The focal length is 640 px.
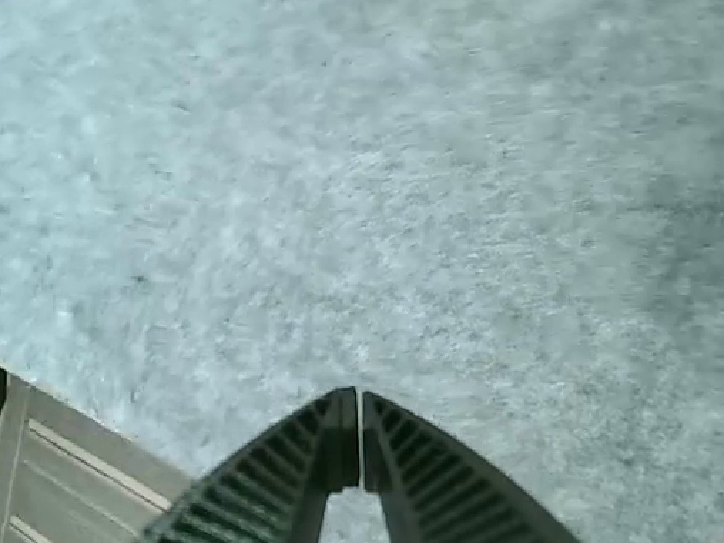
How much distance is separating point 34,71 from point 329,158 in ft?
0.586

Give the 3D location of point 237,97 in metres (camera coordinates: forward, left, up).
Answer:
(0.278, 0.053, 0.073)

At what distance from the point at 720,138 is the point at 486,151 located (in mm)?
74

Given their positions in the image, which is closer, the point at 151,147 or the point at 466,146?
the point at 466,146

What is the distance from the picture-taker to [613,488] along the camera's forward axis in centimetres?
21.0

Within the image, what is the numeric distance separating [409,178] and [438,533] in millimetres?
168

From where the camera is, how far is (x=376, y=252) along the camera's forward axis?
0.821ft

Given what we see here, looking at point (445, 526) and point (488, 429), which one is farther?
point (488, 429)

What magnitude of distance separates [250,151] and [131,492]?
44.03 inches

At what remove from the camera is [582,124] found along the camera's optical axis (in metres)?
0.213

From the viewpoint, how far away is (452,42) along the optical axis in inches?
9.20

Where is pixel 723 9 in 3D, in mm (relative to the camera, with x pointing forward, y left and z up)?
(193, -109, 79)

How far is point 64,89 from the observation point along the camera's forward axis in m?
0.326

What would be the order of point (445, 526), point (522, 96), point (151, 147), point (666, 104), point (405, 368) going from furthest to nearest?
point (151, 147)
point (405, 368)
point (522, 96)
point (666, 104)
point (445, 526)

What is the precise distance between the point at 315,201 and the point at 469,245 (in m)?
0.068

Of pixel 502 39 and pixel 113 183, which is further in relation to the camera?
pixel 113 183

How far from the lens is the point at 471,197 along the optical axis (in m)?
0.232

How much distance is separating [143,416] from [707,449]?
9.48 inches

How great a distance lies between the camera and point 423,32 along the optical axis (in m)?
0.239

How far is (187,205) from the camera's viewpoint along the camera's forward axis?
0.293 metres

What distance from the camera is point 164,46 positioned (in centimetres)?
29.6

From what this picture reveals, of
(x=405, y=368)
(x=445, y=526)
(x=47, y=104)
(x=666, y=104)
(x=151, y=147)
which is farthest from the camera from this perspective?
(x=47, y=104)

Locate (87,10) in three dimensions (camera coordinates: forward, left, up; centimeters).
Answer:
(31.8, 13.0, 12.4)
